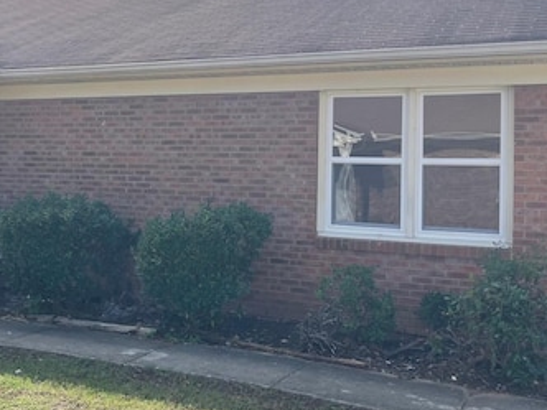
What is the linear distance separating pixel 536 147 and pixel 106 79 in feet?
15.2

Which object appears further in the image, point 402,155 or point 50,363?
point 402,155

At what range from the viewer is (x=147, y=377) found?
6140 millimetres

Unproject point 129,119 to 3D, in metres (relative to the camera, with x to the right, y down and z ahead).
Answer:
(-1.66, -0.99, 8.71)

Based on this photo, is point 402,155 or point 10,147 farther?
point 10,147

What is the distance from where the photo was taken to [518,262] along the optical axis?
21.3 ft

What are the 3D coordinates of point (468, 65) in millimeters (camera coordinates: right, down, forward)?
(1780, -1290, 7177)

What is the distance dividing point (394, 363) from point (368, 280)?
0.75 meters

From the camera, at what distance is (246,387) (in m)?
5.98

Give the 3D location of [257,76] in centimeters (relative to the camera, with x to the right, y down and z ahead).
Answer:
(-17, -135, 802)

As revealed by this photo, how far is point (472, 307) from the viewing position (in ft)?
21.0

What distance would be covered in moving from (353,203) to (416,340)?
1.47m

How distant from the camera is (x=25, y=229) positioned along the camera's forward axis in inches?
313

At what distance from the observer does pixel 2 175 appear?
31.0 ft

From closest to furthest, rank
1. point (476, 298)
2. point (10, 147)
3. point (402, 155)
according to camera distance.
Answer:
point (476, 298)
point (402, 155)
point (10, 147)

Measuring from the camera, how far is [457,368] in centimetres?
666

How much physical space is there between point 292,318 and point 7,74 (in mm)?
4408

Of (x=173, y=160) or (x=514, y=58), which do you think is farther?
(x=173, y=160)

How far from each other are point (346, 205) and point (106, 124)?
118 inches

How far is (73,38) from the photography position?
9.83m

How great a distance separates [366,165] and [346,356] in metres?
1.96

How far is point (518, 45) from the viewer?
667cm

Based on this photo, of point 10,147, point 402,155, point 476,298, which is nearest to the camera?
point 476,298
